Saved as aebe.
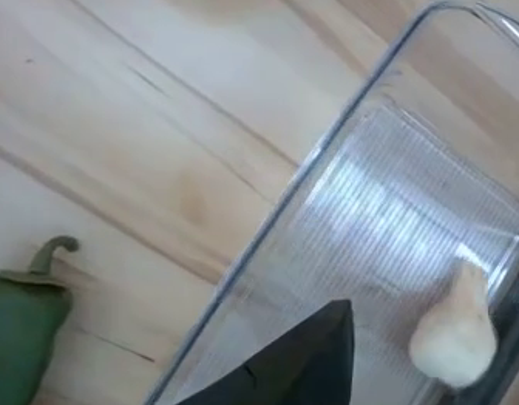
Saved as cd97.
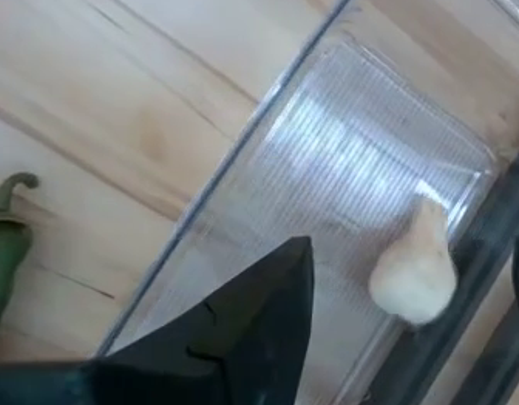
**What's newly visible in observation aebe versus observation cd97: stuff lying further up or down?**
up

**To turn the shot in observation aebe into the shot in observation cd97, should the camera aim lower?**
yes

